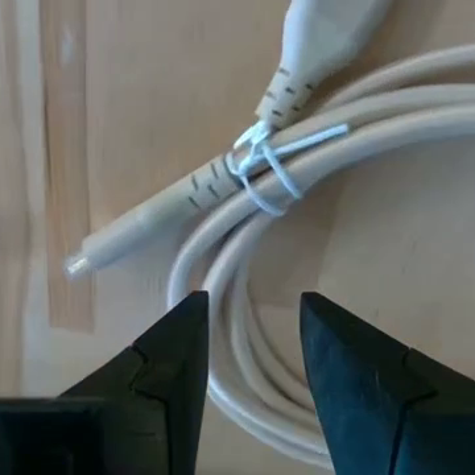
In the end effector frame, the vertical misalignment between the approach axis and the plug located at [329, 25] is 7.0 centimeters up.
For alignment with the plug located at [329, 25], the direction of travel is right.
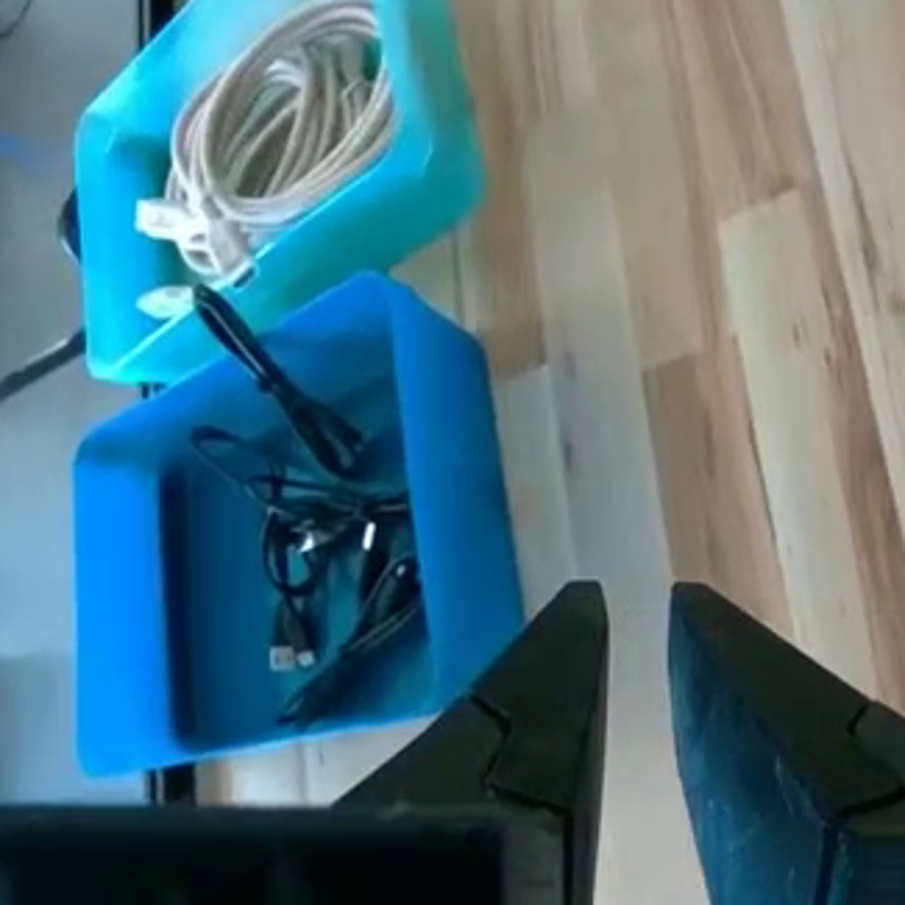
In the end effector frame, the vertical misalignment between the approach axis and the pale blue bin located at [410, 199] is 3.7 centimeters up.
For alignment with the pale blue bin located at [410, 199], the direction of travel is left.
